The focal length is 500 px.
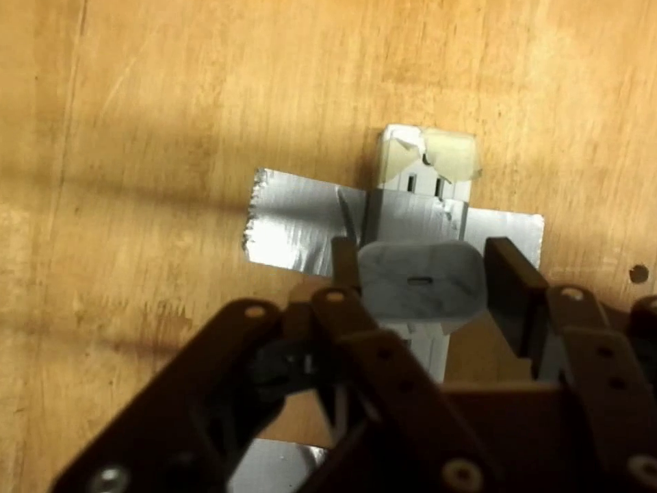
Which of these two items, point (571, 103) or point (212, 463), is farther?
point (571, 103)

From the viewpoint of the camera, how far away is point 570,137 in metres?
0.26

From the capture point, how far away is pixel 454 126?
0.854ft

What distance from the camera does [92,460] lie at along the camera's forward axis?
3.03 inches

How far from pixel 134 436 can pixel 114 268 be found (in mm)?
196

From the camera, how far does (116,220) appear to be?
0.851 ft

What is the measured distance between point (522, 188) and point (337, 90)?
0.358 feet

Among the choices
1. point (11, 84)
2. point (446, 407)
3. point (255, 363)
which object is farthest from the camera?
point (11, 84)

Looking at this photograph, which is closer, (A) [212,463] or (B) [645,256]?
(A) [212,463]

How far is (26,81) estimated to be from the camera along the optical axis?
25.7 cm

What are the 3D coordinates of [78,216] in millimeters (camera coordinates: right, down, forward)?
(-127, -15, 259)

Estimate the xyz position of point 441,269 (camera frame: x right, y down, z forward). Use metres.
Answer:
(0.038, 0.008, 0.165)

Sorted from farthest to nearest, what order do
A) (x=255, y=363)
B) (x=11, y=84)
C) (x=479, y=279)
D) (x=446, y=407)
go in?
(x=11, y=84)
(x=479, y=279)
(x=255, y=363)
(x=446, y=407)

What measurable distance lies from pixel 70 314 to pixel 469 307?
0.670 ft

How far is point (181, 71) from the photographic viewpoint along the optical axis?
0.26 m

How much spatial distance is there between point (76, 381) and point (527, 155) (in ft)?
0.86

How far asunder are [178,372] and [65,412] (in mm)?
207

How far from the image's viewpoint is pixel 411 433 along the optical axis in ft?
0.24

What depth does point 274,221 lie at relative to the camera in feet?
0.85

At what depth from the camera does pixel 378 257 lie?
0.17 meters

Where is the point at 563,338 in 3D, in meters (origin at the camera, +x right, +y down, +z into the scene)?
(0.047, 0.018, 0.099)

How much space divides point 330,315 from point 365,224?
0.14 metres

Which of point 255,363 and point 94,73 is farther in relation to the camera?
point 94,73
